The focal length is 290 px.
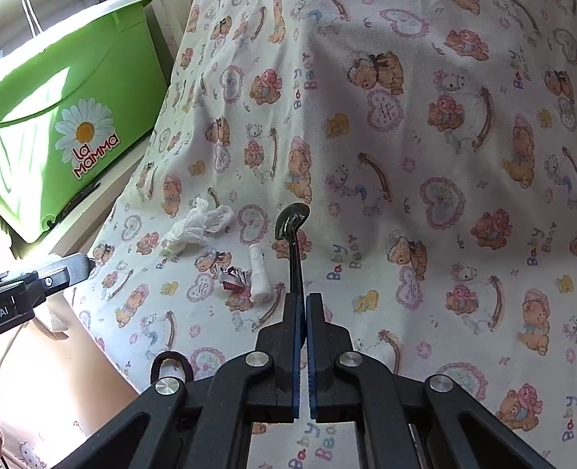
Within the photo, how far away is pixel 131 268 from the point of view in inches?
10.95

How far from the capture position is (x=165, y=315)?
225mm

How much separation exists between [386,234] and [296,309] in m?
0.116

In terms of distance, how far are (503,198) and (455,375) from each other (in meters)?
0.120

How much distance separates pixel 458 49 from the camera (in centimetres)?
13.5

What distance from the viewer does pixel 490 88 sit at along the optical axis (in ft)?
0.433

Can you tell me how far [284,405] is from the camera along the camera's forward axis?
0.066 m

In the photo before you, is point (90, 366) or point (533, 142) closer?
point (533, 142)

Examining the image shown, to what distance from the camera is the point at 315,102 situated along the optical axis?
182mm

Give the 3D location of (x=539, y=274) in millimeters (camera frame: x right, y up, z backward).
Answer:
(185, -32, -153)

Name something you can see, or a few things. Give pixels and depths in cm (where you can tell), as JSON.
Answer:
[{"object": "black plastic spoon", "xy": [291, 222]}, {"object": "crumpled white tissue", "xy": [199, 227], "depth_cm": 26.0}, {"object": "small white tube", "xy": [258, 274], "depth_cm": 21.8}, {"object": "shiny wrapper scrap", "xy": [232, 277], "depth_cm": 22.2}]

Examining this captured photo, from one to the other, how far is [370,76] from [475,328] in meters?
0.176

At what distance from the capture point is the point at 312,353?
0.084 m

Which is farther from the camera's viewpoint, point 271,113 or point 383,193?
point 271,113

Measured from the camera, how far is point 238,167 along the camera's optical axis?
0.262 meters

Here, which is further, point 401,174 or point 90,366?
point 90,366

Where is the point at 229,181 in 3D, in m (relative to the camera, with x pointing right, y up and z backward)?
(-0.057, 0.051, -0.271)

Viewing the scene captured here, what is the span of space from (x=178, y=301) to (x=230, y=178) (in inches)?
4.84
